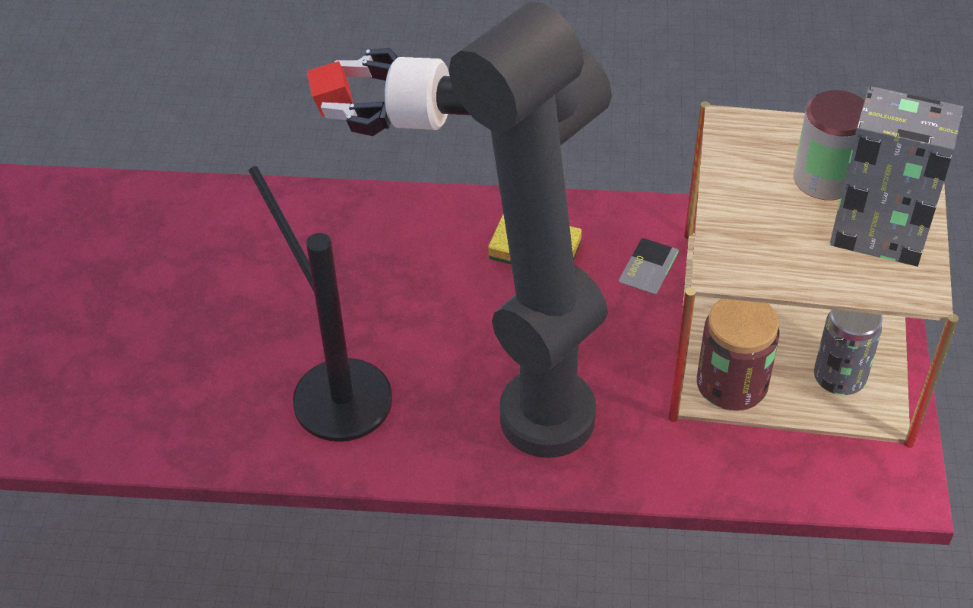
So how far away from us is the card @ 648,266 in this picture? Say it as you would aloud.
seven feet
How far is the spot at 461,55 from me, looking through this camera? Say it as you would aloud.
five feet
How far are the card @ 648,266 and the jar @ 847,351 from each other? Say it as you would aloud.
one foot
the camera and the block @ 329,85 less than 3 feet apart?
no
